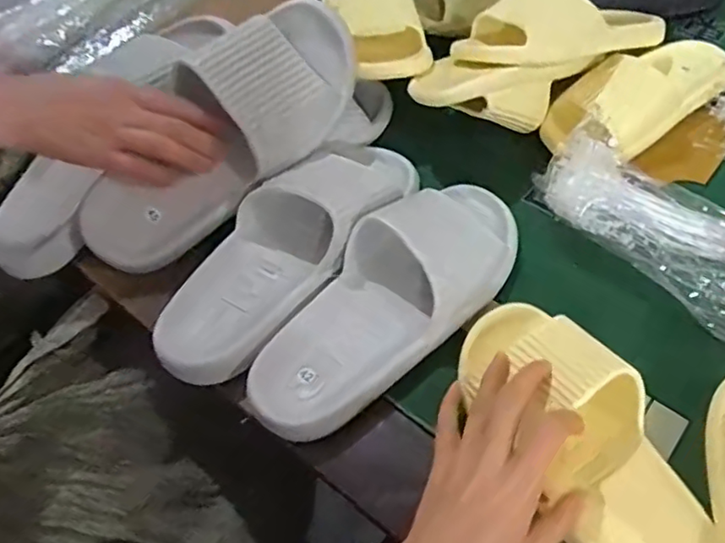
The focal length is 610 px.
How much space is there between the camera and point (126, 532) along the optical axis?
52.7 cm

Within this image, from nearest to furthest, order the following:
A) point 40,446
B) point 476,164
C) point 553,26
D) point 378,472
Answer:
point 378,472
point 40,446
point 553,26
point 476,164

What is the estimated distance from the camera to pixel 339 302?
1.668 feet

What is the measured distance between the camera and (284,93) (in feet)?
1.82

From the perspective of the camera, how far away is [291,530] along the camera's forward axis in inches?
24.28

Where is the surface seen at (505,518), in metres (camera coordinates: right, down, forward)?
(0.082, 0.141, 0.337)

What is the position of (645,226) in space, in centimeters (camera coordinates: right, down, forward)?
(23.9, -3.8, 48.9)

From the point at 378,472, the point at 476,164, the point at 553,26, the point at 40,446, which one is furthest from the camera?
the point at 476,164

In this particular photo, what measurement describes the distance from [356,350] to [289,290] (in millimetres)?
79

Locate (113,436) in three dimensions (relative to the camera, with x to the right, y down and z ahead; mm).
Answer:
(-209, 142, 561)

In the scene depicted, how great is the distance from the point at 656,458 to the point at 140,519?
41.6cm

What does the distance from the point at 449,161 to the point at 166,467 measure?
1.304 ft

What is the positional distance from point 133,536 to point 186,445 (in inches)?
3.77

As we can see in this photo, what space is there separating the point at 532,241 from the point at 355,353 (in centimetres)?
18.8

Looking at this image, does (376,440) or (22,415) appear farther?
(22,415)

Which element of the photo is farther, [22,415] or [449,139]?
[449,139]

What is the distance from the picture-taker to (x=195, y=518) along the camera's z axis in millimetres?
570

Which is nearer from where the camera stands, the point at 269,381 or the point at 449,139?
the point at 269,381

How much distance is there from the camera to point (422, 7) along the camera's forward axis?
2.412ft

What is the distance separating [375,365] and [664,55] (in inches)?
19.27

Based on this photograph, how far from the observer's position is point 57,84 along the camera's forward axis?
74.2 cm

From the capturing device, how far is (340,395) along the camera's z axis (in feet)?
1.50

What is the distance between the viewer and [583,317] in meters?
0.49
